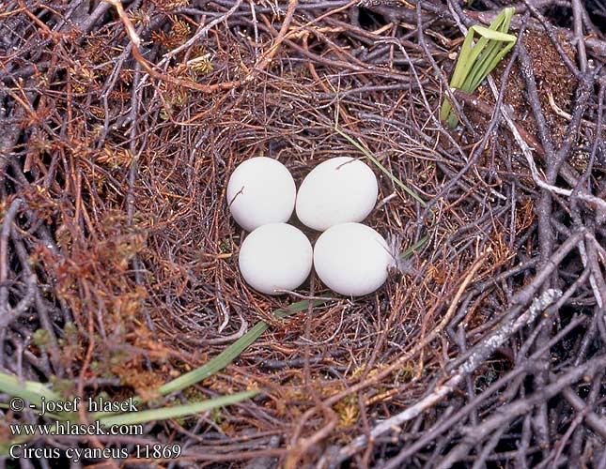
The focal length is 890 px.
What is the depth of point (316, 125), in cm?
51.2
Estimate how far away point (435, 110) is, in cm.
49.5
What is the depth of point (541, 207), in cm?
44.5
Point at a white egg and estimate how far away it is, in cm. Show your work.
Pixel: (336, 193)
Opposite edges: (297, 214), (374, 174)
Span in pixels = √((374 − 297)² + (214 − 174)²) = 87 px
True span ≈ 4.6 cm
Depth = focal length × true span ÷ span in pixels = 890 × 4.6 ÷ 87 = 47.1 cm
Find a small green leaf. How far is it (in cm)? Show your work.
Pixel: (176, 409)
Opposite edges: (102, 424), (256, 392)
Span in pixels = √((256 − 102)² + (424 − 392)²) = 157 px
True span ≈ 6.7 cm
Depth = focal length × true span ÷ span in pixels = 890 × 6.7 ÷ 157 = 38.0 cm
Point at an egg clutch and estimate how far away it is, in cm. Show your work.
Pixel: (315, 209)
Opposite edges: (226, 194), (394, 262)
Span in pixels = √((394 − 226)² + (262 − 194)²) = 181 px
True span ≈ 9.5 cm
Depth = focal length × true span ÷ span in pixels = 890 × 9.5 ÷ 181 = 46.7 cm
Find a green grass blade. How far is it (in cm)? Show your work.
Pixel: (229, 353)
Opposite edges: (162, 394), (319, 300)
Span in pixels = √((319 − 162)² + (394 − 300)²) = 183 px
True span ≈ 8.4 cm
Depth = focal length × true span ÷ span in pixels = 890 × 8.4 ÷ 183 = 40.9 cm
